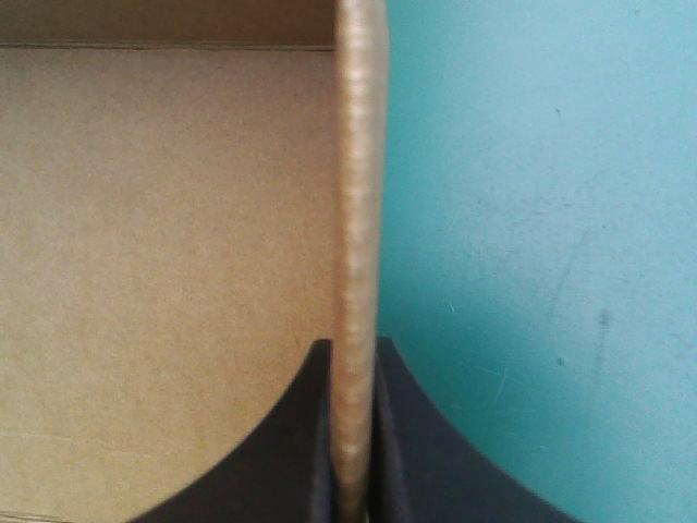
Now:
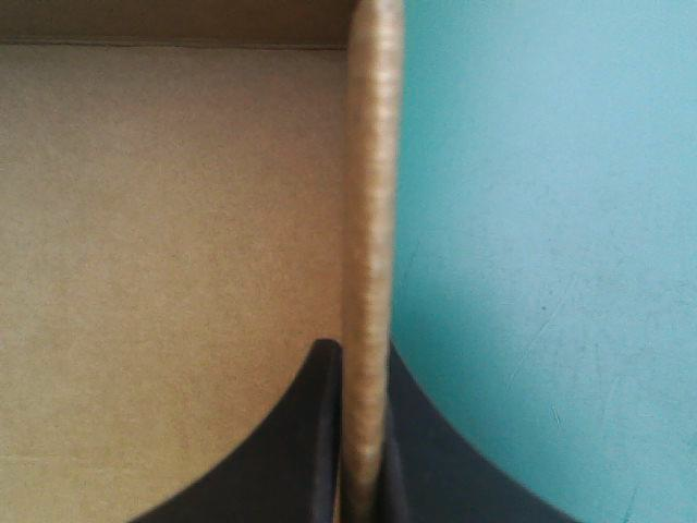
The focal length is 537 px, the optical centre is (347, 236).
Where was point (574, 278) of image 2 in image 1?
[452, 207]
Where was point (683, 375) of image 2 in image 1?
[529, 267]
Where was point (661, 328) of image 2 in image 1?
[513, 235]
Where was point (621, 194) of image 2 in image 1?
[482, 139]
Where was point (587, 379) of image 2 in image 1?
[463, 279]
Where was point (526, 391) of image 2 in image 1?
[422, 294]
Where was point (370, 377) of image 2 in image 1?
moved
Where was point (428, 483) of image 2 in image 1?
on the gripper
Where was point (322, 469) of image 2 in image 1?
on the gripper
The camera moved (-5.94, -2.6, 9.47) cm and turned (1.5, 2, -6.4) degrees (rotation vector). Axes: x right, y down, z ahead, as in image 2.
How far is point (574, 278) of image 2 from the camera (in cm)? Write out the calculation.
In image 1: (452, 207)
Lens distortion: small
Without the rotation = (452, 207) rotated by (-1.5, -2, 6.4) degrees = (434, 232)
Parallax in x = 434 - 574 = -140 px
Pixels from centre = 434 - 347 = 87 px
Depth = (focal length × move right - pixels from centre × move ahead) / parallax = (537 × (-5.94) - 87 × 9.47) / (-140) = (-3189.78 - 823.89) / (-140) = -4013.67 / (-140) = 28.7 cm
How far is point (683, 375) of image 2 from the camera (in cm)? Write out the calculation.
In image 1: (529, 267)
Lens distortion: small
Without the rotation = (529, 267) rotated by (-1.5, -2, 6.4) degrees = (503, 300)
Parallax in x = 503 - 683 = -180 px
Pixels from centre = 503 - 347 = 156 px
Depth = (focal length × move right - pixels from centre × move ahead) / parallax = (537 × (-5.94) - 156 × 9.47) / (-180) = (-3189.78 - 1477.32) / (-180) = -4667.1 / (-180) = 25.9 cm
